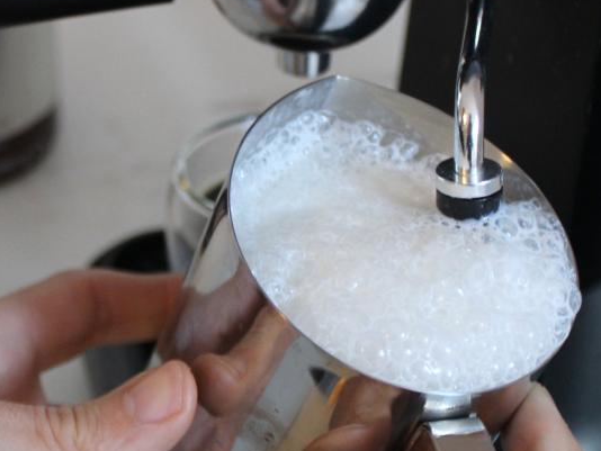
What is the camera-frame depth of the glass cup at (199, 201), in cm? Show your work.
Opposite edges: (242, 113), (173, 271)
Physical span parallel to the image plane ≈ 6.4 cm
Span in pixels = √((242 − 173)² + (271 − 113)²) = 172 px
Focal length ≈ 1300 px
Depth = focal length × physical span / span in pixels = 1300 × 6.4 / 172 = 48.4 cm
